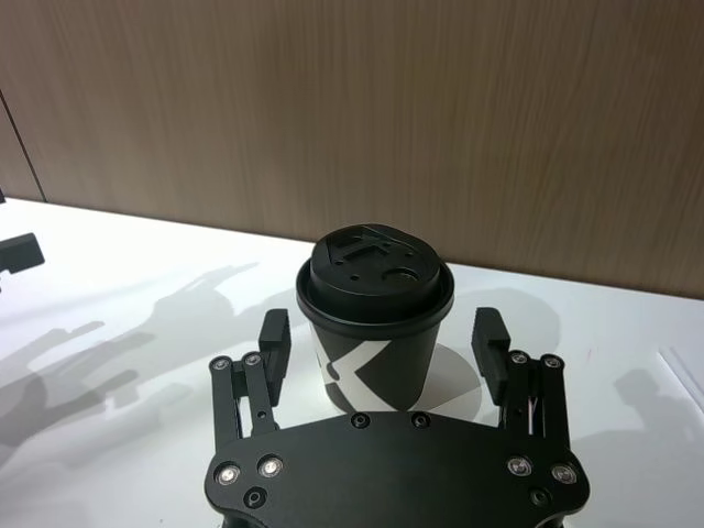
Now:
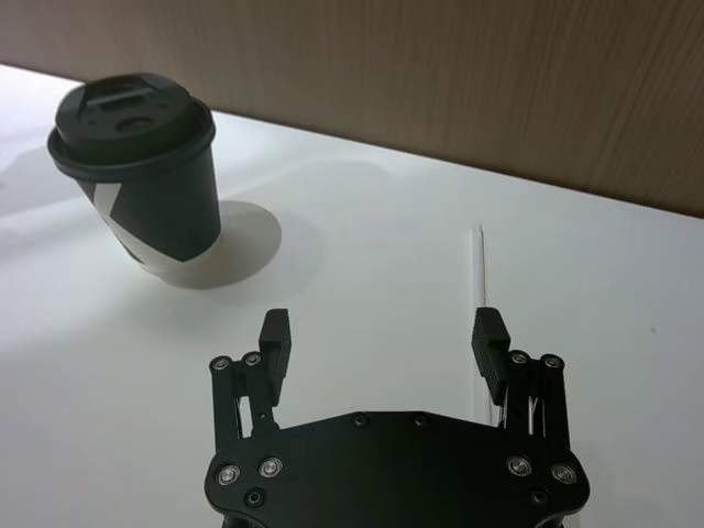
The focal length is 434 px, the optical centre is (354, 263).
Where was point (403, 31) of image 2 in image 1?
[557, 170]
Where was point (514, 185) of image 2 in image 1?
[670, 305]
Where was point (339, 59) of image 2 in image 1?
[485, 196]
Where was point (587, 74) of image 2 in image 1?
out of view
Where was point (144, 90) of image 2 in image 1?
[376, 240]
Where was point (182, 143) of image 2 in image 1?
[441, 293]
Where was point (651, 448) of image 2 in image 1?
out of view
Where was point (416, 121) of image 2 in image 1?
[561, 249]
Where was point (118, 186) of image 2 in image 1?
[385, 343]
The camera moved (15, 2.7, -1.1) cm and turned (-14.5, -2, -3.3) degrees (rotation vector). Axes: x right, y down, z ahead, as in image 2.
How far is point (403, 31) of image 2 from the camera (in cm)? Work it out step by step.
Match in image 1: (557, 170)
Lens distortion: small
Without the rotation = (557, 170) rotated by (14.5, 2, 3.3) degrees = (604, 57)
Shift in x = 604 − 403 = 201 px
Pixels from centre = 604 − 354 = 250 px
Depth = (focal length × move right − pixels from centre × move ahead) / shift = (434 × 15 − 250 × (-1.1)) / 201 = (6510 − (-275)) / 201 = 6785 / 201 = 33.8 cm
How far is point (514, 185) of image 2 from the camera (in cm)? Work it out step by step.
Match in image 1: (670, 305)
Lens distortion: small
Without the rotation = (670, 305) rotated by (14.5, 2, 3.3) degrees = (695, 213)
Shift in x = 695 − 514 = 181 px
Pixels from centre = 695 − 354 = 341 px
Depth = (focal length × move right − pixels from centre × move ahead) / shift = (434 × 15 − 341 × (-1.1)) / 181 = (6510 − (-375.1)) / 181 = 6885.1 / 181 = 38.0 cm
